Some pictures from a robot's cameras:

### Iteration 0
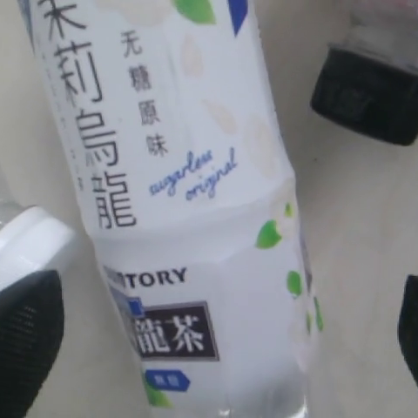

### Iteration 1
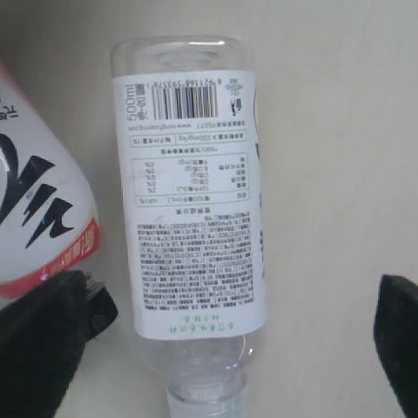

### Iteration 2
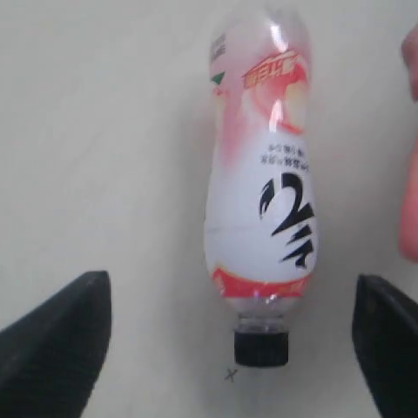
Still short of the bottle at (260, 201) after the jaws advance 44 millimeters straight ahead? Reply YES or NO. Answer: YES.
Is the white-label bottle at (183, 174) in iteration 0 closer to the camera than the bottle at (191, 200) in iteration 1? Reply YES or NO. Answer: YES.
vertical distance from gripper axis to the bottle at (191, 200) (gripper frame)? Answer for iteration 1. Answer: 8 millimeters up.
